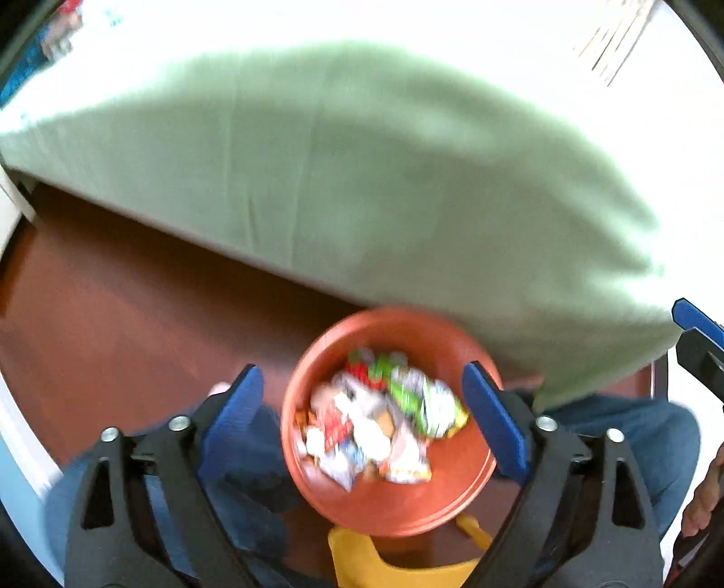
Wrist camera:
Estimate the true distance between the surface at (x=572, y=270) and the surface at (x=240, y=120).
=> 0.257 m
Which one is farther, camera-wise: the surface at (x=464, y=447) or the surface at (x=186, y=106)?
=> the surface at (x=464, y=447)
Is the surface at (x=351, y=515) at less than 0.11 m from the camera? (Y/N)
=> N
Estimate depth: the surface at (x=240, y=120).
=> 0.144 m
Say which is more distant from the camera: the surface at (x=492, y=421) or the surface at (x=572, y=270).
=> the surface at (x=572, y=270)
